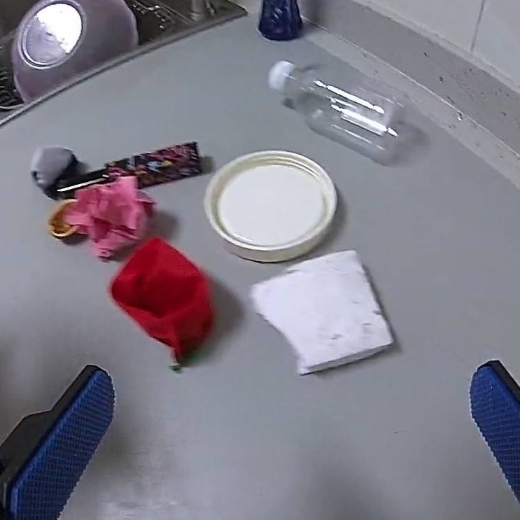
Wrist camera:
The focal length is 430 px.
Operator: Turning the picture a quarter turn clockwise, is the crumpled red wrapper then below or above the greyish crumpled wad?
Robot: below
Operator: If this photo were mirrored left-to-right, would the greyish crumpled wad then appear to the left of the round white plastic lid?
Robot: no
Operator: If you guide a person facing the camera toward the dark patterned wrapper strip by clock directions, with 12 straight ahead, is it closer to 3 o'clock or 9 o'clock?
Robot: 3 o'clock
